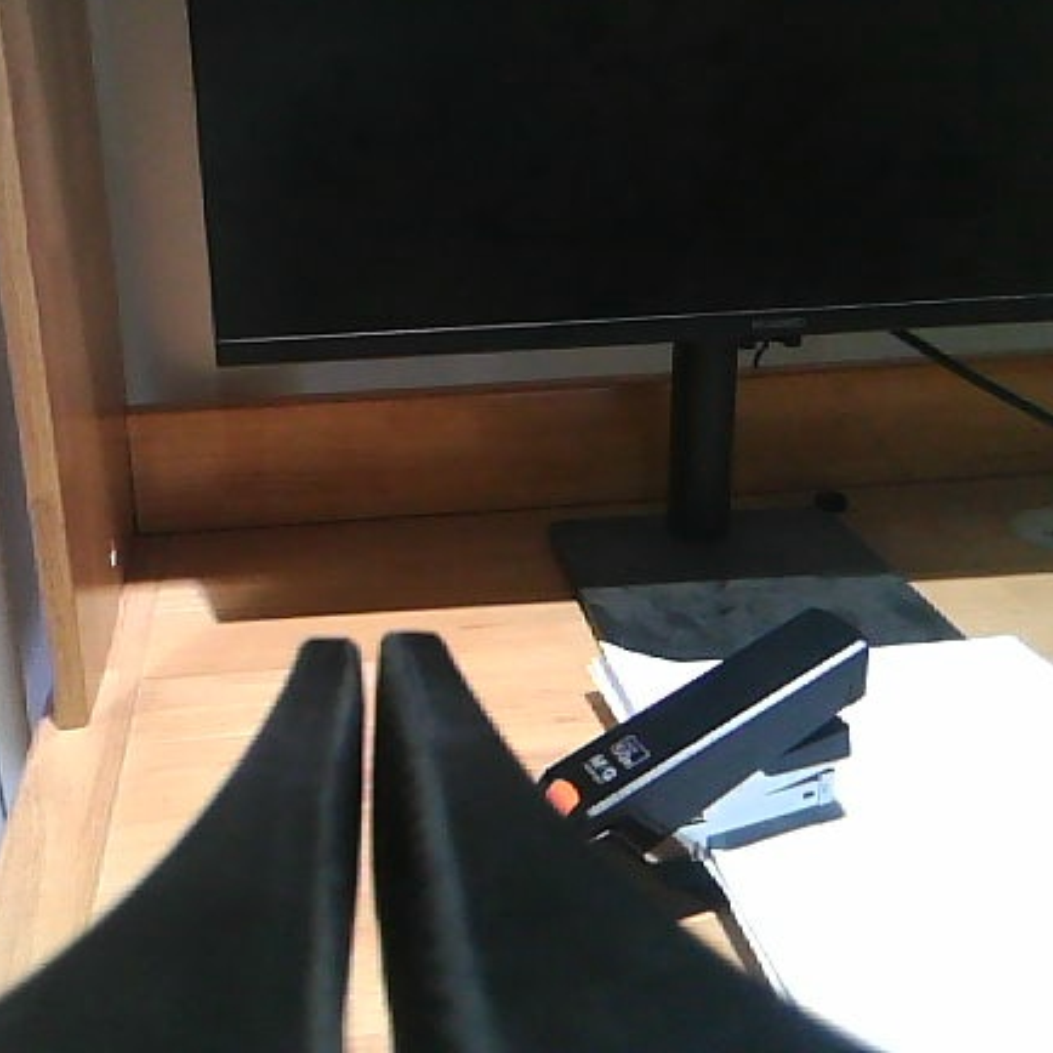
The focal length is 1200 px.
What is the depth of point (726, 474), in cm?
68.2
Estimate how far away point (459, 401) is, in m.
0.73
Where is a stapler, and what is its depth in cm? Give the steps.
Position in the image: (721, 767)
Endpoints: (617, 837), (866, 686)
Span in the image = √((866 - 617)² + (837 - 686)²) = 291 px
True span ≈ 10.4 cm
Distance from the camera = focal length × true span / span in the image = 1200 × 10.4 / 291 = 42.9 cm
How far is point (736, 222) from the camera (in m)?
0.55
